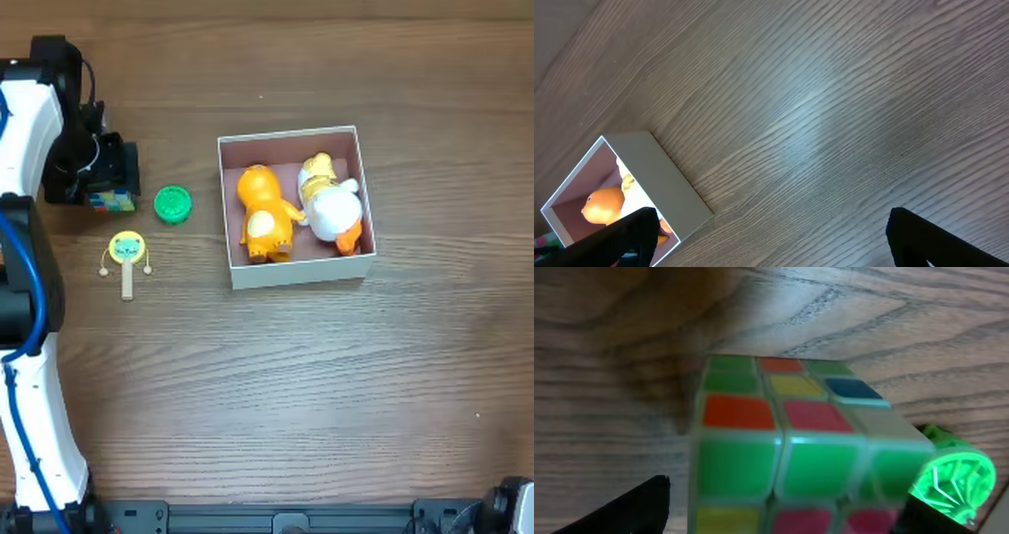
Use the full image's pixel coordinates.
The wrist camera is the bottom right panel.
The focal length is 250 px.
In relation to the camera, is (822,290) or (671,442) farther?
(671,442)

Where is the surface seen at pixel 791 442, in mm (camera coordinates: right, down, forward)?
(4, 9, 53)

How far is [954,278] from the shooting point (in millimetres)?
98

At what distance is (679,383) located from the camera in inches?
4.02

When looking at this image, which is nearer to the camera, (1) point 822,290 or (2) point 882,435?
(2) point 882,435

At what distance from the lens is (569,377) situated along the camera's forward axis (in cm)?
9.5

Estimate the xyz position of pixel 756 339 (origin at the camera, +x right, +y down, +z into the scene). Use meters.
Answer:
(-0.006, -0.024, 0.098)

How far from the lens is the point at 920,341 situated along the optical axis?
108 mm

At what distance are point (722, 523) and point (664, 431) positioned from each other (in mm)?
65

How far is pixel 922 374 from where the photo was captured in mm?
116

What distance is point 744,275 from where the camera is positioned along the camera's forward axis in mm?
87

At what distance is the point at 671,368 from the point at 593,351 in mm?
28

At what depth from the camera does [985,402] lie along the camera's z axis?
0.130 meters

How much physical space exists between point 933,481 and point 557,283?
170 mm

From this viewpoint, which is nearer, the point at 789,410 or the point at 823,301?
the point at 789,410

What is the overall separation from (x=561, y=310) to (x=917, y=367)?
145 mm

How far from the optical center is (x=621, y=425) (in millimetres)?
107

